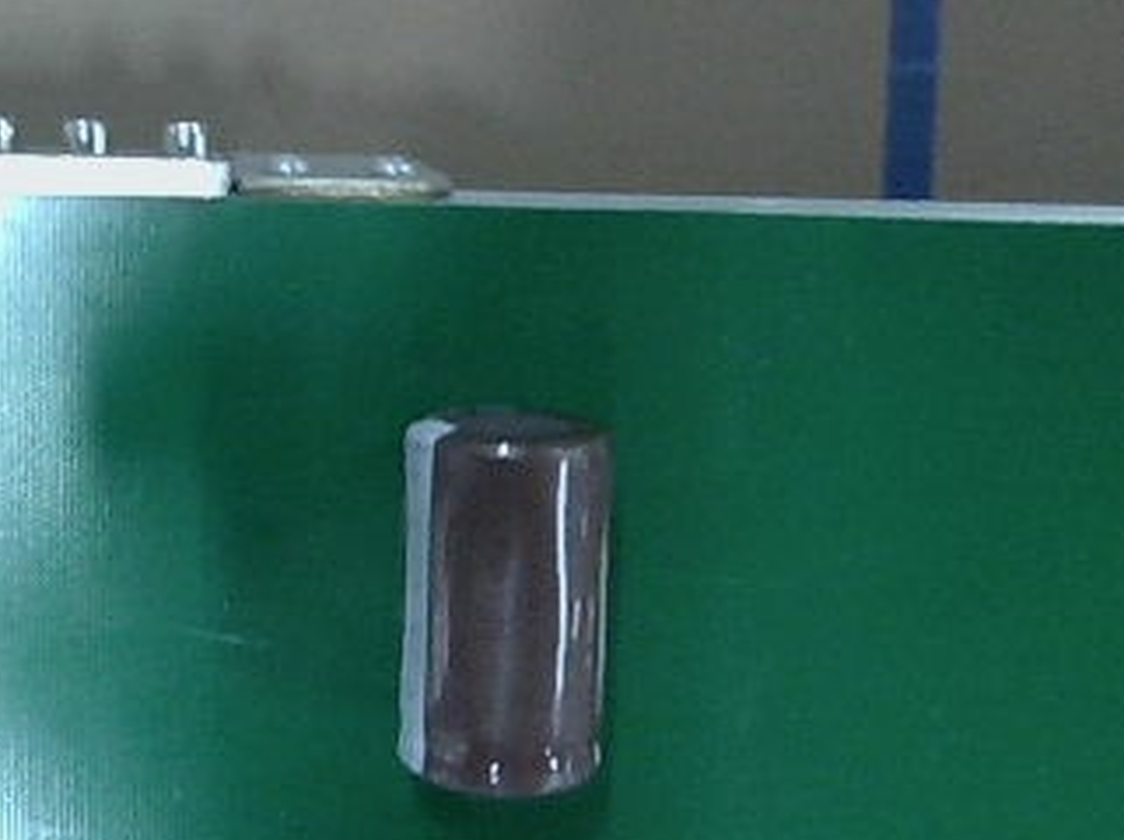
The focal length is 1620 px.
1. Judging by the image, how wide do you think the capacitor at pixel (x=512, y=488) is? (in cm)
Approx. 3.0 cm.
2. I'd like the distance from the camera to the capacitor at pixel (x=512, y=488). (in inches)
Approx. 9.4 in.
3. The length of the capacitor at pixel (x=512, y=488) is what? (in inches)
Approx. 2.3 in.
